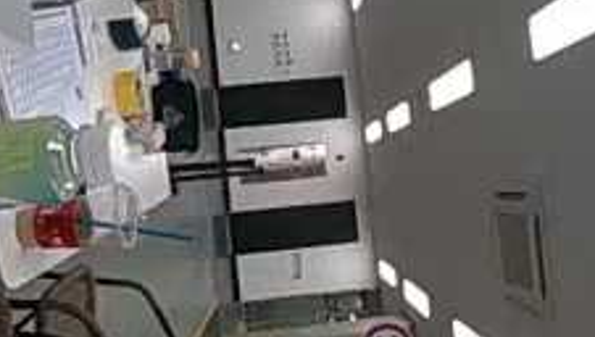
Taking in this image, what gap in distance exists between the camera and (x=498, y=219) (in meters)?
3.771

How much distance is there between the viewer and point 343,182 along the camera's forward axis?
7.532 metres

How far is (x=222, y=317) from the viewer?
7.351 meters

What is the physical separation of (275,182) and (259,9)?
2.296 meters

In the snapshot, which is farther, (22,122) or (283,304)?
(283,304)

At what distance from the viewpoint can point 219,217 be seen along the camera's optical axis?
747.7cm

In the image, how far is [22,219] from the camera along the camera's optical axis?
84.7cm

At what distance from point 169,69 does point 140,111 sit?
38.9 cm

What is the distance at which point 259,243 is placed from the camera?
7.518 metres

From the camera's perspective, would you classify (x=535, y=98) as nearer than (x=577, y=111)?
No

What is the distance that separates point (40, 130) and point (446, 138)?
4532 mm

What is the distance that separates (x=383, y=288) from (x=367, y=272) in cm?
54.9

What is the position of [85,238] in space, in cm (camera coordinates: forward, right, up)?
(85.3, -30.9, -10.3)

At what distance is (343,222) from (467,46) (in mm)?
3800

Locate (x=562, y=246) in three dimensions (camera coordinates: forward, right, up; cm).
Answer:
(300.8, 143.4, -42.2)

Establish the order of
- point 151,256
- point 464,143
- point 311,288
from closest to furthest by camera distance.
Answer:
point 464,143 → point 151,256 → point 311,288

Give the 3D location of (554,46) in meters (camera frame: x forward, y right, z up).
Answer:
(2.986, 1.378, 0.657)

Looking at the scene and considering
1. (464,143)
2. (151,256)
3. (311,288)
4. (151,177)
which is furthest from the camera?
(311,288)

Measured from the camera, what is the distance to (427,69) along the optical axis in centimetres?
500.4

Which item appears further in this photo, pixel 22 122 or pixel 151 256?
pixel 151 256

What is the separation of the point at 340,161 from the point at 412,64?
2354 mm

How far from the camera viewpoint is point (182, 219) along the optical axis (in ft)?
20.483

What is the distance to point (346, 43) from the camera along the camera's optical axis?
7.541 meters
